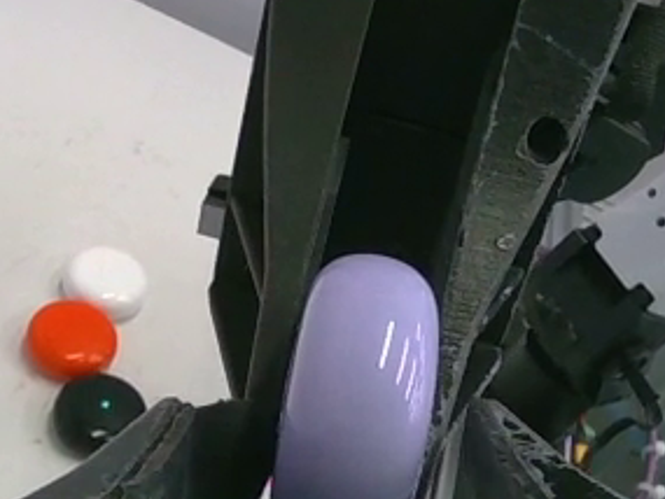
1. Need the closer of the surface at (x=113, y=159) and the surface at (x=400, y=10) to the camera.
Comparing the surface at (x=113, y=159) with the surface at (x=400, y=10), the nearer to the camera is the surface at (x=400, y=10).
2. How far away does the surface at (x=173, y=343) sit from the point where this was shot? No need to be exact.
In this image, the depth of the surface at (x=173, y=343) is roughly 542 mm.
3. For this photo, is the surface at (x=474, y=164) or the surface at (x=362, y=99) closer to the camera?
From the camera's viewpoint, the closer of the surface at (x=474, y=164) and the surface at (x=362, y=99) is the surface at (x=474, y=164).
4. How far back from the lens is the surface at (x=624, y=197)? No need to be exact.
From the viewpoint of this photo, the surface at (x=624, y=197) is 508 mm away.
5. what is distance of the surface at (x=40, y=250) to the camera
No need to be exact.
Seen from the camera, the surface at (x=40, y=250) lies at a depth of 553 mm.
6. how far apart the surface at (x=362, y=99) and the surface at (x=474, y=164)
No need to be exact.
Between the surface at (x=362, y=99) and the surface at (x=474, y=164), the distance is 37 mm.
